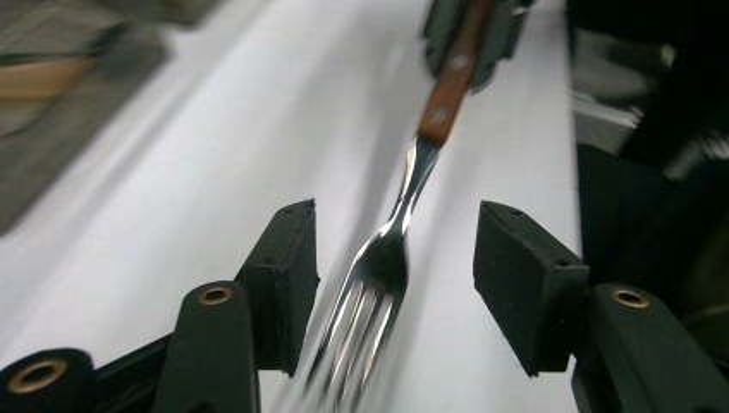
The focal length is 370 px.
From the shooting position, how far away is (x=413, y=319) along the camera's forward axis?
0.17m

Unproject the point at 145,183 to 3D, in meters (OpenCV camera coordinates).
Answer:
(-0.113, -0.012, 0.191)

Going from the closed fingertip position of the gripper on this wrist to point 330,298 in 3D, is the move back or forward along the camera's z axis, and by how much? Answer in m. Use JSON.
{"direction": "forward", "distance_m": 0.056}

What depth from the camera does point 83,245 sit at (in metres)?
0.17

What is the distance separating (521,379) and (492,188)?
0.327 ft

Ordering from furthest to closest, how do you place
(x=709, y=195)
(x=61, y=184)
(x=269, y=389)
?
(x=709, y=195) → (x=61, y=184) → (x=269, y=389)

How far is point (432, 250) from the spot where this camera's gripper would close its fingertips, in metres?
0.08

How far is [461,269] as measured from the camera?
0.18 meters

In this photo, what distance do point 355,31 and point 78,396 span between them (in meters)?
0.28

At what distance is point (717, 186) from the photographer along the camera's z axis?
28.3 cm

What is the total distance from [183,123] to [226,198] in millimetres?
60

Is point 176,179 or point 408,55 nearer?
point 176,179

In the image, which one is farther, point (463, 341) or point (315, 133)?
point (315, 133)

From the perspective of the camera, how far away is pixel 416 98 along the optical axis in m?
0.24

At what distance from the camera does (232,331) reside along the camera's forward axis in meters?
0.06

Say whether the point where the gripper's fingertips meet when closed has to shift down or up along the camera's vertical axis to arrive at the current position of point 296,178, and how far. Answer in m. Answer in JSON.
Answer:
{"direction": "up", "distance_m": 0.023}

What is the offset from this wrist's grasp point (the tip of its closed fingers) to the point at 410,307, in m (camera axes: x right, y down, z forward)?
(0.011, 0.039, 0.058)

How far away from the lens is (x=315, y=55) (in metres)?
0.26

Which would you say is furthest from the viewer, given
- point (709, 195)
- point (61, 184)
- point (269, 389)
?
point (709, 195)

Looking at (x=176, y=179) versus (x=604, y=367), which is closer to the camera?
(x=604, y=367)

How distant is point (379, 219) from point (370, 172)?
0.03 m

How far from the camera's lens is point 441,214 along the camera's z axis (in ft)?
0.66

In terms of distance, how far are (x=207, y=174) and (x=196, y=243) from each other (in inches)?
1.59

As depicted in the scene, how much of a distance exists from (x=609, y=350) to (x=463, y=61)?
0.14 meters

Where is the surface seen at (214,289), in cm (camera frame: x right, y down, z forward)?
(-2.7, 1.5, 6.7)

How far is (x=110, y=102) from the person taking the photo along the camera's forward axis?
7.98 inches

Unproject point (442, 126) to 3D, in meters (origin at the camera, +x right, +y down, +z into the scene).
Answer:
(0.032, -0.033, 0.152)
